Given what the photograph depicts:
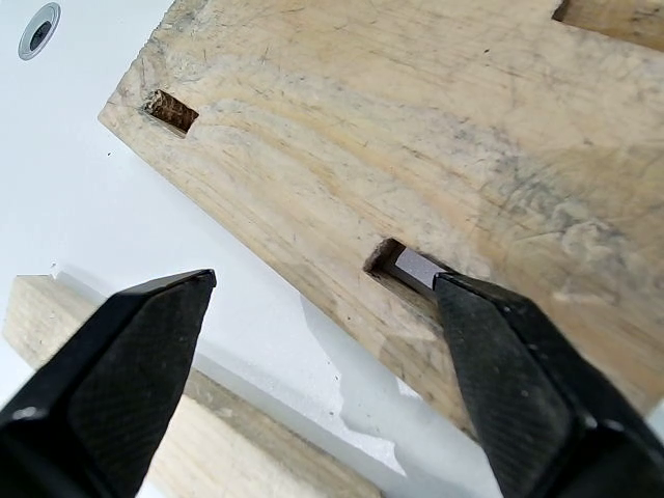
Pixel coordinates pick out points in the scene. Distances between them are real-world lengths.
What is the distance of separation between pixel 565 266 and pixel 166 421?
10.7 cm

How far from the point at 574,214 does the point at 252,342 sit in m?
0.124

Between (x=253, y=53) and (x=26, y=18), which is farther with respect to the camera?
(x=26, y=18)

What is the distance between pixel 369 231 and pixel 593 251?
0.201 feet

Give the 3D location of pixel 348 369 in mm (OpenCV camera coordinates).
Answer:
(6, 41, 124)

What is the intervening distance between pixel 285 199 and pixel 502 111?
7.7cm

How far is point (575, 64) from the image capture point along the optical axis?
3.70 inches

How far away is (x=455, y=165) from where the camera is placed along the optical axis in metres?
0.101

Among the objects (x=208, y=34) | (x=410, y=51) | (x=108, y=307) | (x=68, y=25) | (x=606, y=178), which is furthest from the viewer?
(x=68, y=25)

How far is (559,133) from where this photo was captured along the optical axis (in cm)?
9.2

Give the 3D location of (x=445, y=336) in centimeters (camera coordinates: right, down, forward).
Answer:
(3.2, 2.0, 8.8)

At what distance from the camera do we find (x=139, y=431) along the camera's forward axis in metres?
0.065

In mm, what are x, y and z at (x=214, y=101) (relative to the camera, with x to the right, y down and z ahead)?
(-52, -73, 139)

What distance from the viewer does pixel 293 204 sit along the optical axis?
11.9 centimetres

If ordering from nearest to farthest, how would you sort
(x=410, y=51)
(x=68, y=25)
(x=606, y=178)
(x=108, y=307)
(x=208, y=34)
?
1. (x=108, y=307)
2. (x=606, y=178)
3. (x=410, y=51)
4. (x=208, y=34)
5. (x=68, y=25)

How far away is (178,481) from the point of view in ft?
0.399

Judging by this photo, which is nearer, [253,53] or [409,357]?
[409,357]

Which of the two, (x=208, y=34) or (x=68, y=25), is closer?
(x=208, y=34)

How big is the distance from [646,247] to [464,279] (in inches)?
2.01

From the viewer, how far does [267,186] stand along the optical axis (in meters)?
0.118

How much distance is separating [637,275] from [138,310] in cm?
12.5

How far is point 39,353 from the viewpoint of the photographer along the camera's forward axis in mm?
146

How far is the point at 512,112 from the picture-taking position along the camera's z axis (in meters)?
0.098
